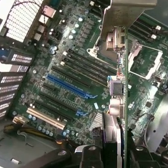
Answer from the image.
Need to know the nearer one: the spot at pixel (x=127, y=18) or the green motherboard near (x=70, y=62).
The spot at pixel (x=127, y=18).
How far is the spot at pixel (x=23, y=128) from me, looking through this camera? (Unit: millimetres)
It's 379 mm away.
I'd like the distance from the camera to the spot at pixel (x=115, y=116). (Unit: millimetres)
I'd estimate 145 mm.
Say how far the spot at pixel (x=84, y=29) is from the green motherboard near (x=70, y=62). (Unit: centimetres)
Around 7.5 cm.
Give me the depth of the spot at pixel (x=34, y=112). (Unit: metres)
About 0.392 m.
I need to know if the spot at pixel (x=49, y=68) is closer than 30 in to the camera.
Yes.
